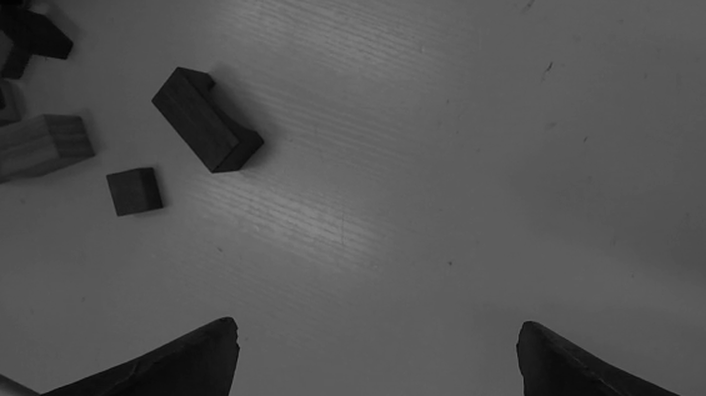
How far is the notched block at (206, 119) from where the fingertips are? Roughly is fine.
21 centimeters
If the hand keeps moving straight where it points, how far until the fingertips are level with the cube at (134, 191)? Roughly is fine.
17 centimeters
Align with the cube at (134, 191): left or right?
Left
